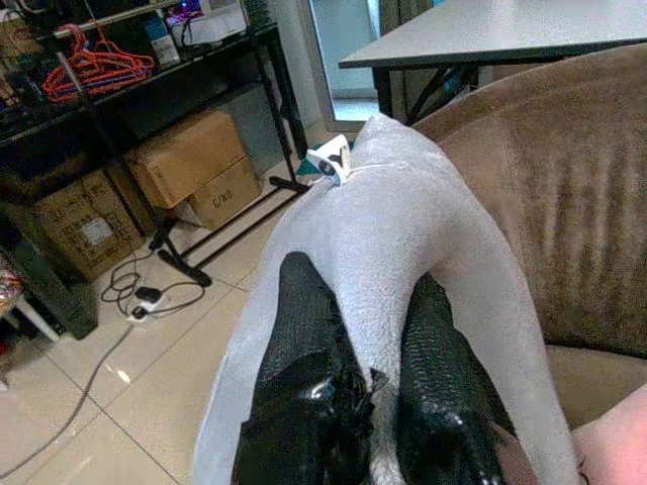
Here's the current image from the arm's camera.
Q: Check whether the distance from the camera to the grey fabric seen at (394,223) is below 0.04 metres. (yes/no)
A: no
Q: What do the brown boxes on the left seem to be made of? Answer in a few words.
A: Corrugated cardboard
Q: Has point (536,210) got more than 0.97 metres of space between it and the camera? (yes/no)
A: no
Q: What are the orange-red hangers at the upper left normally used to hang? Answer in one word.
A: Clothes
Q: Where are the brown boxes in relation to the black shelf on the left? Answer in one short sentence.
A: The brown boxes are under the black shelf.
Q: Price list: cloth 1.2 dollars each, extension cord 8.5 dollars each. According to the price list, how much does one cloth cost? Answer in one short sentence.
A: One cloth costs 1.2 dollars.
